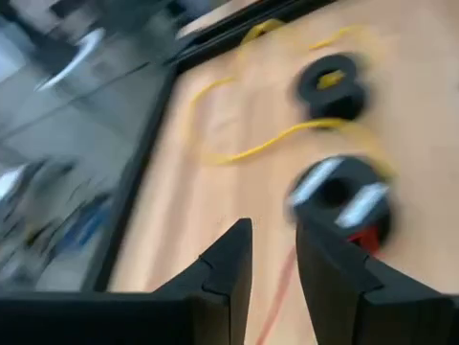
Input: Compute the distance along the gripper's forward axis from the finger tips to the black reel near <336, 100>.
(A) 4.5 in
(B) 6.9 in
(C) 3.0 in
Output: B
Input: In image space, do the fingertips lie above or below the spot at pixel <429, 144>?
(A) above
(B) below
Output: B
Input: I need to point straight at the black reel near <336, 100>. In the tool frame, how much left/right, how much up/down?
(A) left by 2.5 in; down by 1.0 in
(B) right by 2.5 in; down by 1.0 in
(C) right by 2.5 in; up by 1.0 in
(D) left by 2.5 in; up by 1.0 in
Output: C
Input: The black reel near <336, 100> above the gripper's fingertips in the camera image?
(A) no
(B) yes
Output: B
